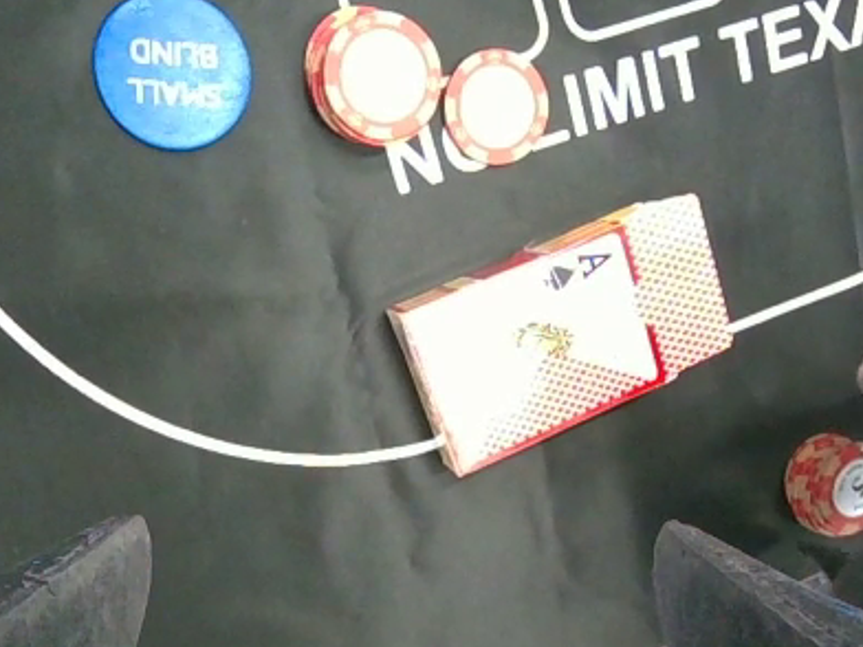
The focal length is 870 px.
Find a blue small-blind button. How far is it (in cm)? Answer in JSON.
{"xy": [168, 69], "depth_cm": 27.8}
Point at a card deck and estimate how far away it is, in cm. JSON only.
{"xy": [560, 331], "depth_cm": 31.7}
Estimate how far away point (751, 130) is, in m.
0.34
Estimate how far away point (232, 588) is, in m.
0.33
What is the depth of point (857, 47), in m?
0.35
